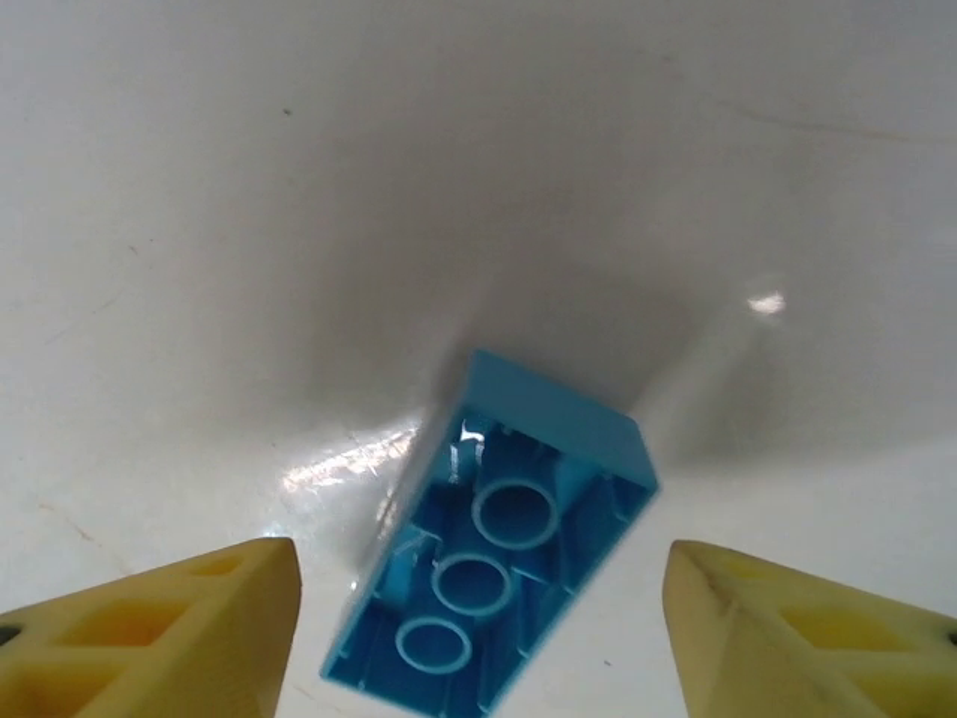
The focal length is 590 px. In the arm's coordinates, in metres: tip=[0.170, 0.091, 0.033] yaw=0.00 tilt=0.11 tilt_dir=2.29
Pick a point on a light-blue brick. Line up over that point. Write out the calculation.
Light-blue brick: pixel (516, 539)
Going straight down, the gripper lands at: (484, 564)
Offset right in the picture ≈ 0.005 m
Offset up in the picture ≈ 0.008 m
Picture right, in the arm's axes = (cos(yaw), sin(yaw)) = (cos(0.00), sin(0.00)) = (1.000, 0.000)
Picture up, in the arm's axes = (-sin(yaw), cos(yaw)) = (0.000, 1.000)
Move = offset right × picture right + offset up × picture up = 0.005 × (1.000, 0.000) + 0.008 × (0.000, 1.000) = (0.005, 0.008) m
New position = tip + move = (0.170, 0.091) + (0.005, 0.008) = (0.175, 0.099) m
Distance to move = √(0.005² + 0.008²) = 0.009 m
Lined up before the move (within 0.02 m)? 0.009 < 0.02, so yes
